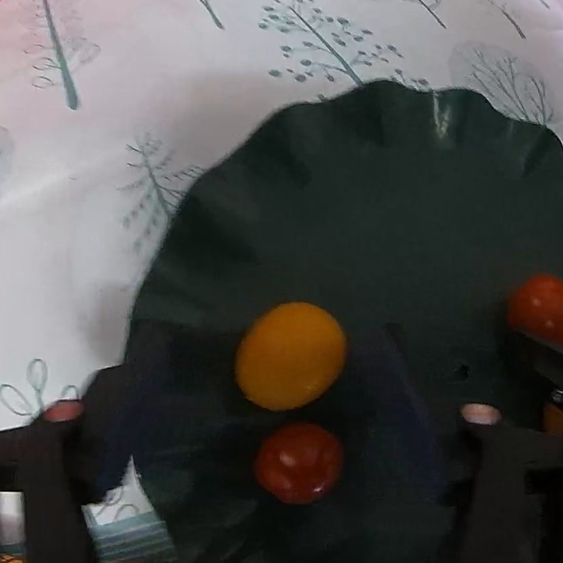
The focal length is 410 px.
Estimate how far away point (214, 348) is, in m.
0.131
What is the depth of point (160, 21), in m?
0.210
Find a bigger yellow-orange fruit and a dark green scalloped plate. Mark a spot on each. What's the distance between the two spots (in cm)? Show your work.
Bigger yellow-orange fruit: pixel (293, 352), depth ~ 11.8 cm
Dark green scalloped plate: pixel (382, 204), depth ~ 16.2 cm
Offset across the image ~ 6.0 cm
Depth offset = 16.2 - 11.8 = 4.4 cm
Distance = sqrt(offset across the image**2 + depth offset**2) = sqrt(6.0**2 + 4.4**2) = 7.4 cm
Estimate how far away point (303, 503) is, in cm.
11.9
